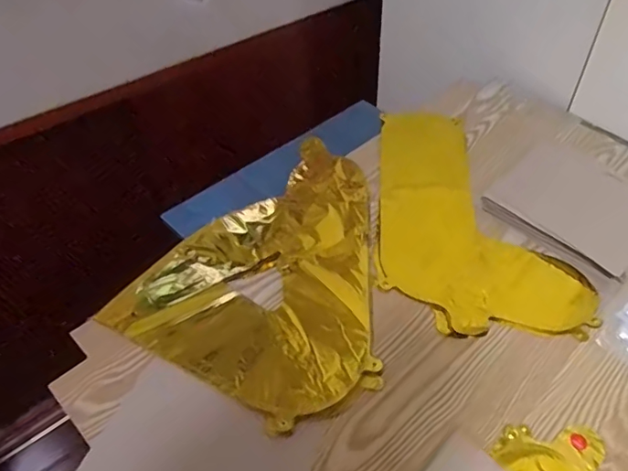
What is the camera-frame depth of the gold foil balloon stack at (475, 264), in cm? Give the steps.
Edges: (398, 113), (582, 339)
True span parallel to the image plane ~ 37.8 cm
Apparent span = sqrt((582 - 398)**2 + (339 - 113)**2) = 291 px
Focal length ~ 510 px
Depth = focal length * true span / apparent span = 510 * 37.8 / 291 = 66.2 cm
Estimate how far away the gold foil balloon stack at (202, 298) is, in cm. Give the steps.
Edges: (136, 345), (356, 165)
True span parallel to the image plane ~ 33.1 cm
Apparent span = sqrt((356 - 136)**2 + (345 - 165)**2) = 284 px
Depth = focal length * true span / apparent span = 510 * 33.1 / 284 = 59.4 cm
